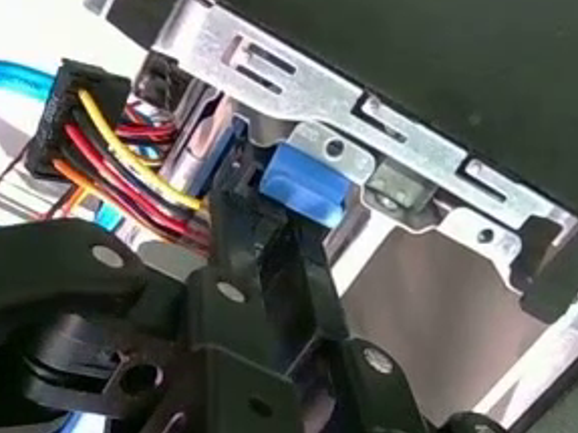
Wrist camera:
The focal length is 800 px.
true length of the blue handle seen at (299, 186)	1.7 cm
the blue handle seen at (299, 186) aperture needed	1.1 cm
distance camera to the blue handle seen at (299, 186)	15.0 cm
